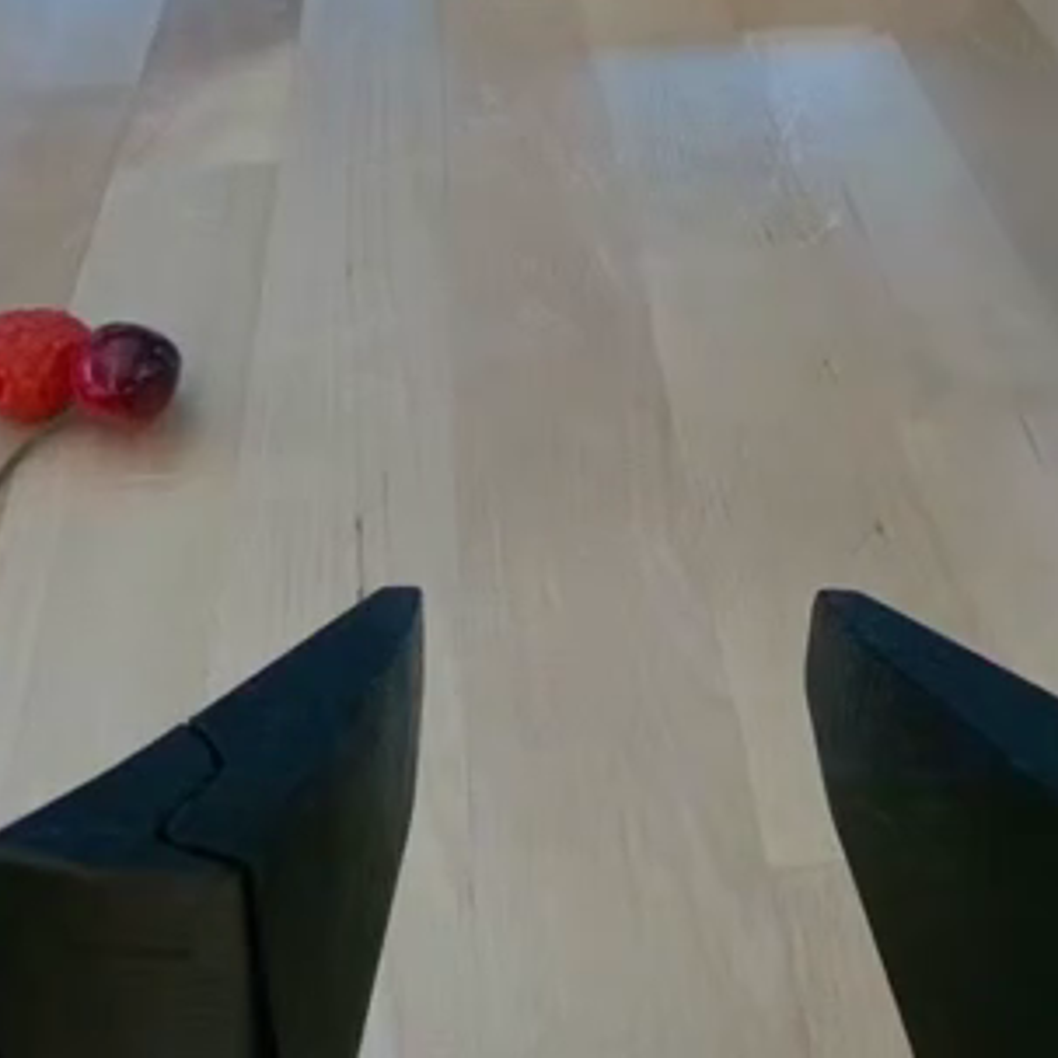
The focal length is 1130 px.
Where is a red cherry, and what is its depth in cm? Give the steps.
Location: (127, 364)
Edges: (77, 357), (173, 389)
Span in pixels = sqrt((173 - 77)^2 + (389 - 357)^2) = 101 px
Physical span ≈ 2.1 cm
Depth = focal length * physical span / span in pixels = 1130 * 2.1 / 101 = 23.5 cm
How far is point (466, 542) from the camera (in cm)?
22.2
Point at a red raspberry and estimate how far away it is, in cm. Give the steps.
Location: (26, 343)
Edges: (26, 309), (26, 420)
Span in pixels = 420 - 309 = 111 px
Physical span ≈ 2.4 cm
Depth = focal length * physical span / span in pixels = 1130 * 2.4 / 111 = 24.4 cm
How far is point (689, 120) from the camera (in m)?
0.32
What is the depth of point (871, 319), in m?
0.26
